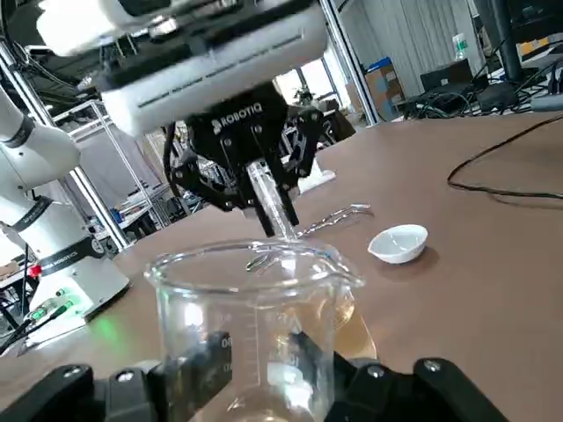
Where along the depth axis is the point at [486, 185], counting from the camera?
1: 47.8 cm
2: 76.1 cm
1: 47.8 cm
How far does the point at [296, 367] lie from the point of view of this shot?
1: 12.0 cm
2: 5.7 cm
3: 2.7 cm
1: 12.0 cm
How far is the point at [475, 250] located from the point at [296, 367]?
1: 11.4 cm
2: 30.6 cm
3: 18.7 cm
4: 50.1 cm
2: 30.6 cm
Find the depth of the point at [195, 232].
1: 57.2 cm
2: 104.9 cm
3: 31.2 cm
2: 104.9 cm
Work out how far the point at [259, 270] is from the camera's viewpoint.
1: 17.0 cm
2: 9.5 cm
1: 17.0 cm
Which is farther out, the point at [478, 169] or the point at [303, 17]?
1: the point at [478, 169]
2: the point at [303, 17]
1: the point at [478, 169]
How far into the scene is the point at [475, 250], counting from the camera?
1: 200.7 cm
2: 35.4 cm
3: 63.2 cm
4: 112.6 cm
2: 35.4 cm
